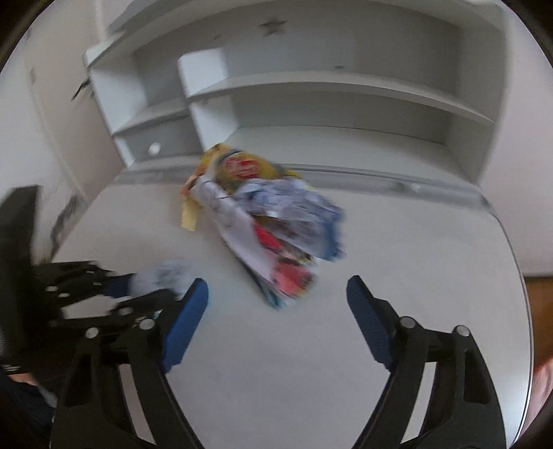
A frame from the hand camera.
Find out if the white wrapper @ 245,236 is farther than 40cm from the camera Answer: no
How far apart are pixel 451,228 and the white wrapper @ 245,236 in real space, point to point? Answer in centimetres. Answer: 24.3cm
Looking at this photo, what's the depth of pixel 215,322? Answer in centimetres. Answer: 16.4cm
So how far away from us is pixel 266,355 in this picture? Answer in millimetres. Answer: 142mm
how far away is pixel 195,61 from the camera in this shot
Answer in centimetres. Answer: 25.2cm
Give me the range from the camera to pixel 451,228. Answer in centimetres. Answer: 19.7cm
